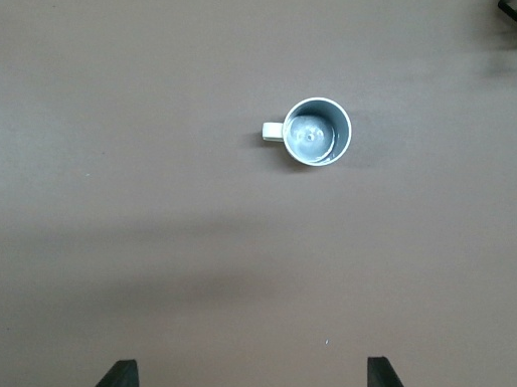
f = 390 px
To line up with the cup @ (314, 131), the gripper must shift right.
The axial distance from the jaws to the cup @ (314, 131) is 0.409 m.
